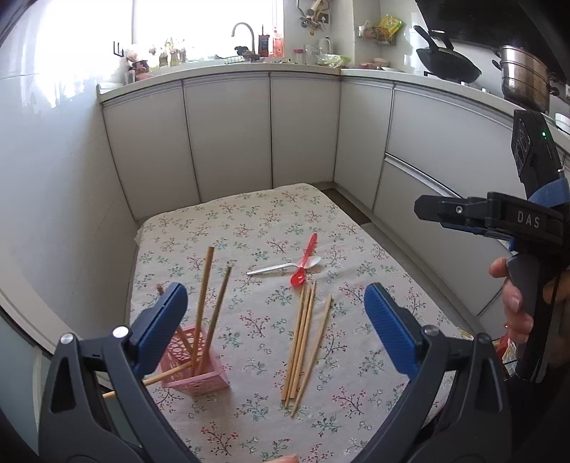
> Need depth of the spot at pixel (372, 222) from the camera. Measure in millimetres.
I'd say 1061 mm.
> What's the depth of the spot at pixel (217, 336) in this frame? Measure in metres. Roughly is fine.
Around 0.32 m.
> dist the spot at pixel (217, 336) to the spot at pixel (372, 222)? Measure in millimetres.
It's about 974 mm.
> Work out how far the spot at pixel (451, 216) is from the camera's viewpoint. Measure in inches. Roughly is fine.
4 in or so.
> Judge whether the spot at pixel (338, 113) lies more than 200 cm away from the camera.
no
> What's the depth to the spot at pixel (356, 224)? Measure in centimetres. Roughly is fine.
Looks like 56 cm.
